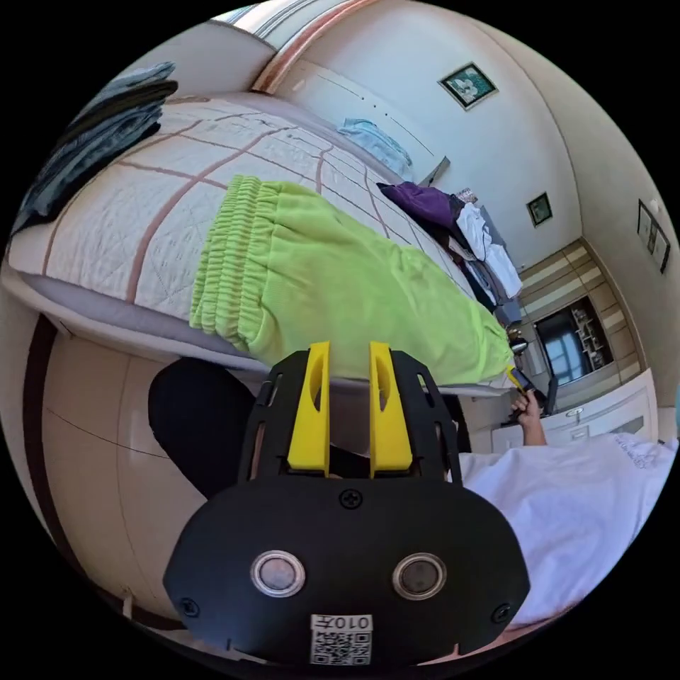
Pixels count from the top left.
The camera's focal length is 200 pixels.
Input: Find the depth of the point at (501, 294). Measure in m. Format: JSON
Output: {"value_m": 0.716}
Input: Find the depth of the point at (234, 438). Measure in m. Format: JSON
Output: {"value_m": 0.218}
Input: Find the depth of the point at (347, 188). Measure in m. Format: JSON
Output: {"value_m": 0.418}
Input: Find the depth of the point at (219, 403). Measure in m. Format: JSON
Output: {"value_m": 0.228}
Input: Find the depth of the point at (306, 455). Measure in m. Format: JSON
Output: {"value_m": 0.064}
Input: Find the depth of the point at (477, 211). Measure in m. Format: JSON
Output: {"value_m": 0.712}
